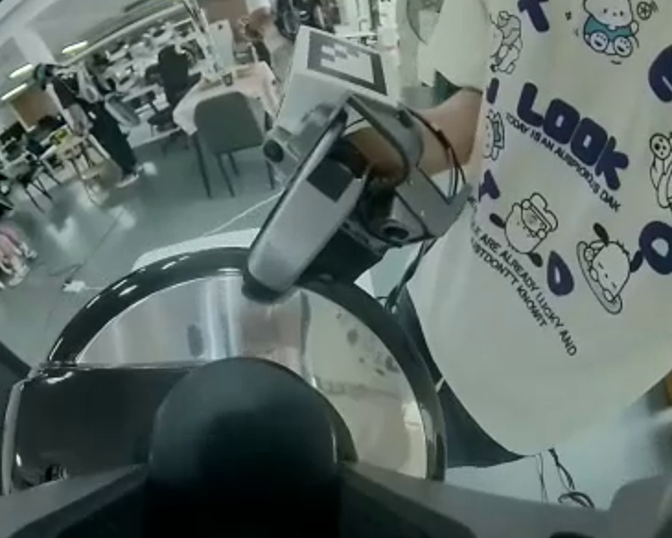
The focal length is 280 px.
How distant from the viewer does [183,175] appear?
276.0 cm

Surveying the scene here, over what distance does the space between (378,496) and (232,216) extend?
2.335 metres

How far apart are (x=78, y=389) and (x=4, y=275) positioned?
457.6cm

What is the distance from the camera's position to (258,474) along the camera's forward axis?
0.078m

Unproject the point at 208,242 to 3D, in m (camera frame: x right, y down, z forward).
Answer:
(-0.321, -0.079, 0.680)

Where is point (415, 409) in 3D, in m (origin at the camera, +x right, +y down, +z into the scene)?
(0.055, 0.087, 0.171)

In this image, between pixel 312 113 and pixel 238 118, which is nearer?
pixel 312 113

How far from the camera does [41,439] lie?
0.069 meters

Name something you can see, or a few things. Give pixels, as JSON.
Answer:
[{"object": "lid", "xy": [186, 321]}]

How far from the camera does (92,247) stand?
2173 millimetres

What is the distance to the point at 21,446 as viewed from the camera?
0.062 meters

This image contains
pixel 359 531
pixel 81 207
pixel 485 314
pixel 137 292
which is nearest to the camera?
pixel 359 531

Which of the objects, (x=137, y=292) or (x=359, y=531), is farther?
(x=137, y=292)

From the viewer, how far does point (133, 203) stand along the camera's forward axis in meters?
2.569

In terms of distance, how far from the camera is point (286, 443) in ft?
0.281

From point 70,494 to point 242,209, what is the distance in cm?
237.5

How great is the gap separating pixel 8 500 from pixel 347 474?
0.373ft

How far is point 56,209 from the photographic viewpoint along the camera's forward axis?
2894 mm
